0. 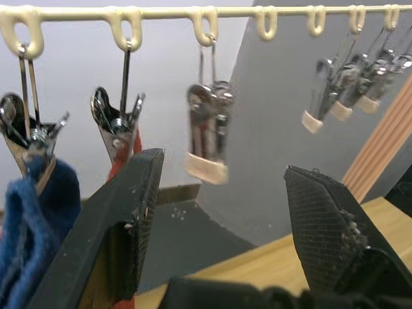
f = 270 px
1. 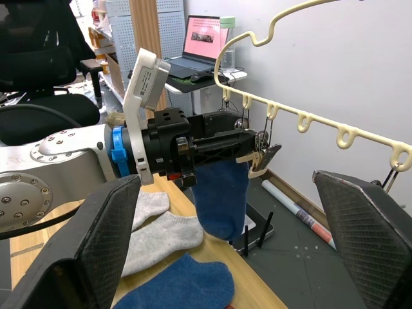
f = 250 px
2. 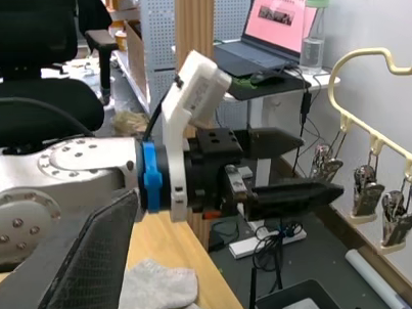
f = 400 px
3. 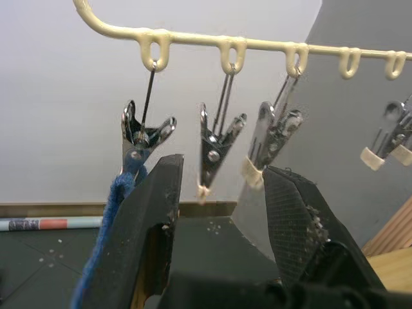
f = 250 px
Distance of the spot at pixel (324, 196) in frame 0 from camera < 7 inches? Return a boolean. true
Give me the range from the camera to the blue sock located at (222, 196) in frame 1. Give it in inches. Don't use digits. thirteen inches
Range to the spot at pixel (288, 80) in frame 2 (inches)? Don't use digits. forty-eight inches
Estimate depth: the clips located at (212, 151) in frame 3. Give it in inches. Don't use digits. six inches
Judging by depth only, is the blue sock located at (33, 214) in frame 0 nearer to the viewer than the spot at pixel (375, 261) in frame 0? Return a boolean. false
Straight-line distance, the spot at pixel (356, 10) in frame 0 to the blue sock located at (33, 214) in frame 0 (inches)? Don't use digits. eight inches
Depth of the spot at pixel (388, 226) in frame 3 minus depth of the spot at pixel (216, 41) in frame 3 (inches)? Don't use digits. sixteen inches
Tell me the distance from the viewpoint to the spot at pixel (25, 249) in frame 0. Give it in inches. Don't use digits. four inches
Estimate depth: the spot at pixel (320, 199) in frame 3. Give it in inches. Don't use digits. three inches
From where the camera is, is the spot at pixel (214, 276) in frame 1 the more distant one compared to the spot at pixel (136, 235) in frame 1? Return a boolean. false
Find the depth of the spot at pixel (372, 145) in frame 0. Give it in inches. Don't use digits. eighteen inches
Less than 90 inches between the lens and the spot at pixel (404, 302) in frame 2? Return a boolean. true
